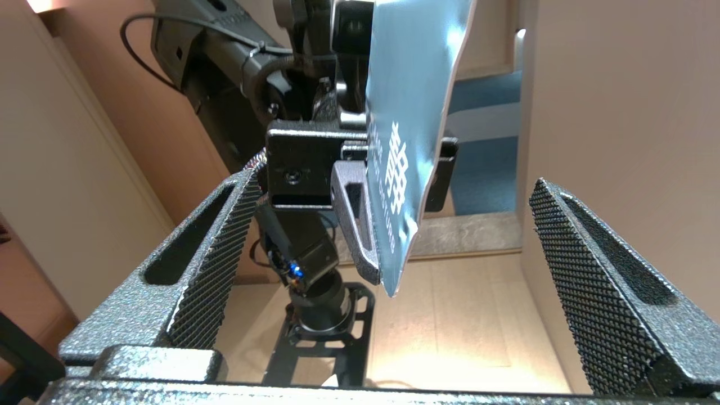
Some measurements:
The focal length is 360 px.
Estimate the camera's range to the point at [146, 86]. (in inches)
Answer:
33.2 inches
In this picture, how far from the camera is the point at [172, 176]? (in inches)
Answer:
38.4 inches
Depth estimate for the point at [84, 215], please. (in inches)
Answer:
31.9 inches
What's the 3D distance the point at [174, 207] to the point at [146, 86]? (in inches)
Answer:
13.6 inches
